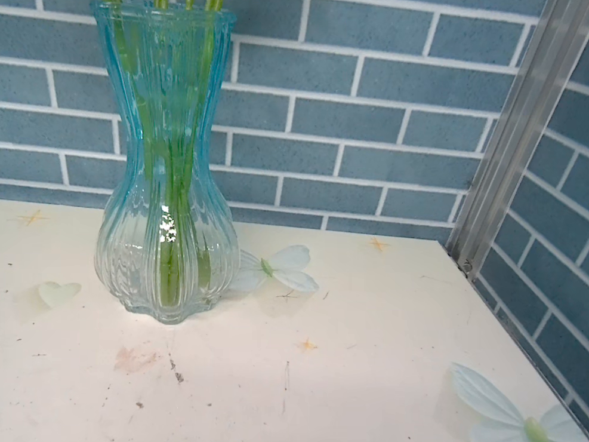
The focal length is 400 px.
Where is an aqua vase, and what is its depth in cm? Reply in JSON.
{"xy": [167, 261], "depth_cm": 28.7}
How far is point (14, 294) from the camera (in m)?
0.336
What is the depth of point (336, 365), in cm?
30.6
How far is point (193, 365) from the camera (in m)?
0.292
